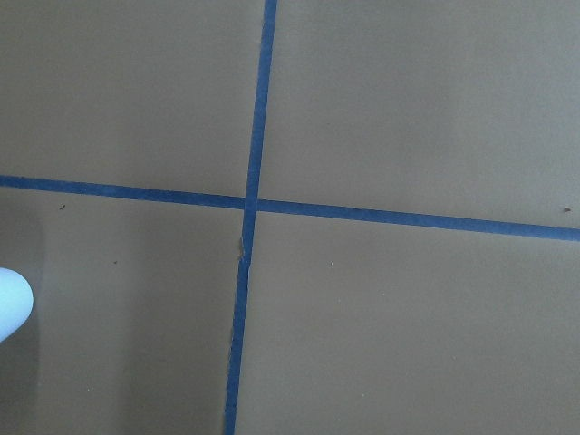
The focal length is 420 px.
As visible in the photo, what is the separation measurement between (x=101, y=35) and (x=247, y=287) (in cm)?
24.6

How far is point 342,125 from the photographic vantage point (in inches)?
13.71

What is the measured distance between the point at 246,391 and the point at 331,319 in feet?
0.307

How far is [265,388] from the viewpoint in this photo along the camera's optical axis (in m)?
0.352

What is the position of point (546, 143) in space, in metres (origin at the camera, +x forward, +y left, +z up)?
(0.345, -0.211, 0.060)

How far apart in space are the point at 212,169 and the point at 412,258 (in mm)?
183

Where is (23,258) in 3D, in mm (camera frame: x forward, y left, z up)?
(356, 228, -36)

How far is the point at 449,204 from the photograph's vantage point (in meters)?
0.347

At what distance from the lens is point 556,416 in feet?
1.135

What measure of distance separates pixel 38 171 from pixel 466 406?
41.0 centimetres

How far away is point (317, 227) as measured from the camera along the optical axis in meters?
0.349

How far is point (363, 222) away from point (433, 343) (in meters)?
0.116

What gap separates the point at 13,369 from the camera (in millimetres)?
357

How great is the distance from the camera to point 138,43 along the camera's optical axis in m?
0.352

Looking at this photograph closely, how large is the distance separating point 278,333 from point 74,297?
17.6 cm

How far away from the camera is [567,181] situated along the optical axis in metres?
0.345

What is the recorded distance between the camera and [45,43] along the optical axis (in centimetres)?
35.4

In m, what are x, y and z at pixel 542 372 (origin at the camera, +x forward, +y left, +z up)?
(0.346, -0.208, -0.130)
